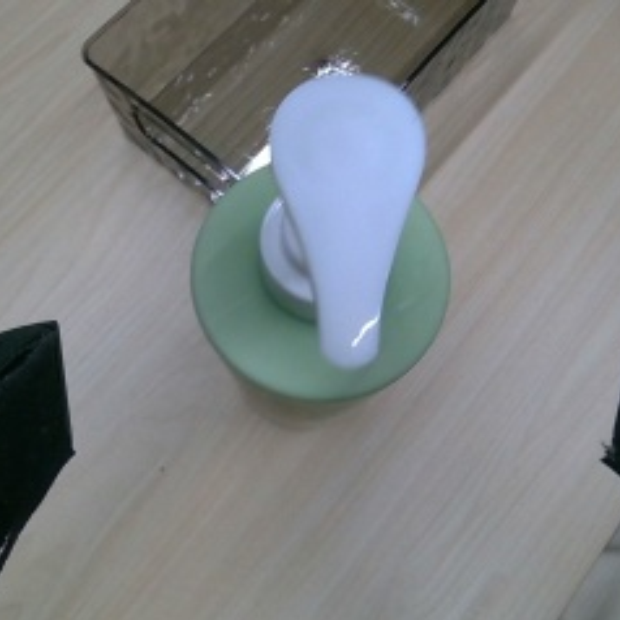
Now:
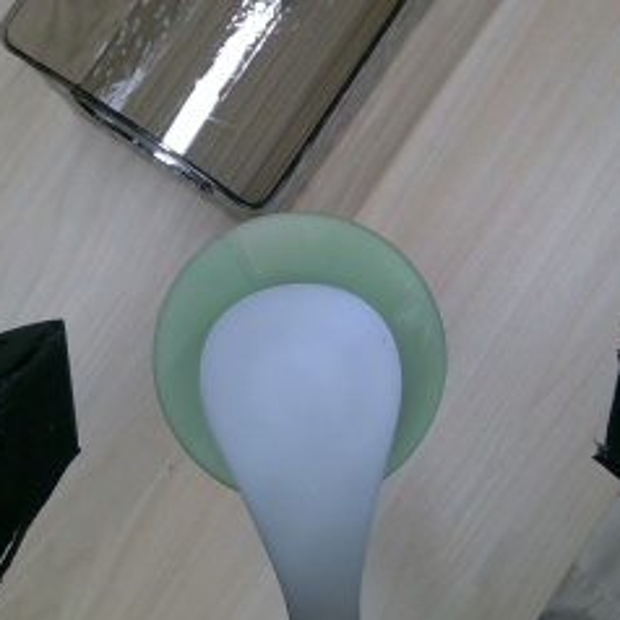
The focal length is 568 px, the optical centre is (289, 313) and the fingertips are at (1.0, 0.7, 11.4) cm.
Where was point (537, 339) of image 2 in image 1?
[529, 383]
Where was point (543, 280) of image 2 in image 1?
[535, 329]
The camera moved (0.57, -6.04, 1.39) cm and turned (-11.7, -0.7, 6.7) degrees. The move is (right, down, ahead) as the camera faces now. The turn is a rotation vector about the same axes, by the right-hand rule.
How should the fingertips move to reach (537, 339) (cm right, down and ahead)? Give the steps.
Same point in image 1: (529, 383)
Lens distortion: small
With the camera's turn undone = (529, 383) rotated by (11.7, 0.7, -6.7) degrees = (537, 238)
Disparity in y = 238 − 339 = -101 px
Pixels from centre = 238 − 313 = -75 px
Depth = (focal length × move down − pixels from centre × move ahead) ÷ disparity = (568 × (-6.04) − (-75) × 1.39) ÷ (-101) = (-3430.72 − (-104.25)) ÷ (-101) = -3326.47 ÷ (-101) = 32.9 cm
Right of the camera = (x − centre x) × depth ÷ focal length = (537 − 289) × 32.9 ÷ 568 = 14.4 cm
Down from the camera = (y − centre y) × depth ÷ focal length = (339 − 313) × 32.9 ÷ 568 = 1.5 cm
From the fingertips = (right, down, depth) − fingertips = (14.4, 1.5, 32.9) − (1.0, 0.7, 11.4) = (13.4, 0.8, 21.5) cm
If I closed now, would that point be between the fingertips? no
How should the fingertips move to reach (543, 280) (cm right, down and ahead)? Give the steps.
Same point in image 1: (535, 329)
Lens distortion: small
With the camera's turn undone = (535, 329) rotated by (11.7, 0.7, -6.7) degrees = (542, 182)
Disparity in y = 182 − 280 = -98 px
Pixels from centre = 182 − 313 = -131 px
Depth = (focal length × move down − pixels from centre × move ahead) ÷ disparity = (568 × (-6.04) − (-131) × 1.39) ÷ (-98) = (-3430.72 − (-182.09)) ÷ (-98) = -3248.63 ÷ (-98) = 33.1 cm
Right of the camera = (x − centre x) × depth ÷ focal length = (543 − 289) × 33.1 ÷ 568 = 14.8 cm
Down from the camera = (y − centre y) × depth ÷ focal length = (280 − 313) × 33.1 ÷ 568 = -1.9 cm
From the fingertips = (right, down, depth) − fingertips = (14.8, -1.9, 33.1) − (1.0, 0.7, 11.4) = (13.8, -2.6, 21.7) cm
If I closed now, would that point be between the fingertips? no
